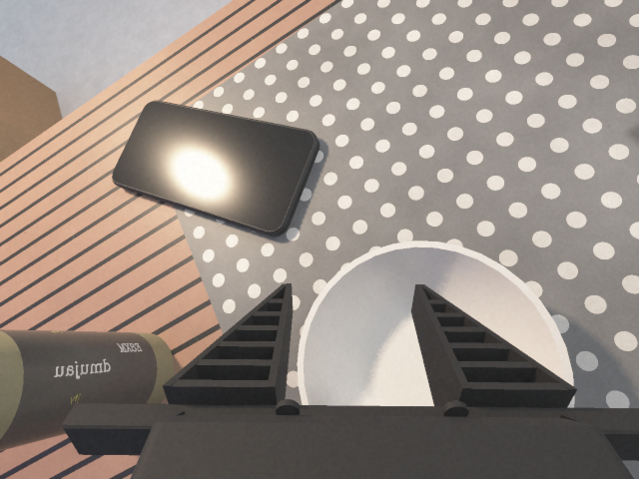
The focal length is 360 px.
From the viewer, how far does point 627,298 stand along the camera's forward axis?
0.166 metres

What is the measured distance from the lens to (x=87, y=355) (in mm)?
171

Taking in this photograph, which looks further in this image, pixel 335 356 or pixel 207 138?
pixel 207 138

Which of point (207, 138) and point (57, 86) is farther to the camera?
point (57, 86)

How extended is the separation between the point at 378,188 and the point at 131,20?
176.7cm

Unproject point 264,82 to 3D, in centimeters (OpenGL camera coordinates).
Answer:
(-4.0, 11.3, -26.0)

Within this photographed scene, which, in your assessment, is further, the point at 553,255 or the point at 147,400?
the point at 147,400

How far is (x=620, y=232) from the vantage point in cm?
17.4

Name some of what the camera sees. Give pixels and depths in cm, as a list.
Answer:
- bowl (379, 332): 18.9 cm
- phone (219, 165): 24.2 cm
- bottle (74, 376): 16.1 cm

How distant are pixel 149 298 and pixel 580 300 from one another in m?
0.247

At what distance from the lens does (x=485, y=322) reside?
0.173m

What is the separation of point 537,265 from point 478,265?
4.2cm

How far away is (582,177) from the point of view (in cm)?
18.5

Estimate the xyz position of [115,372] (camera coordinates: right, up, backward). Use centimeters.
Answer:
(-10.2, -6.7, -18.1)

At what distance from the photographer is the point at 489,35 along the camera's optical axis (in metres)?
0.220

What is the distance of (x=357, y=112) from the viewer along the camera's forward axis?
23.2 cm

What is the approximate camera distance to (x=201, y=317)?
226 millimetres

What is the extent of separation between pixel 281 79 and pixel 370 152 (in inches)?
3.57
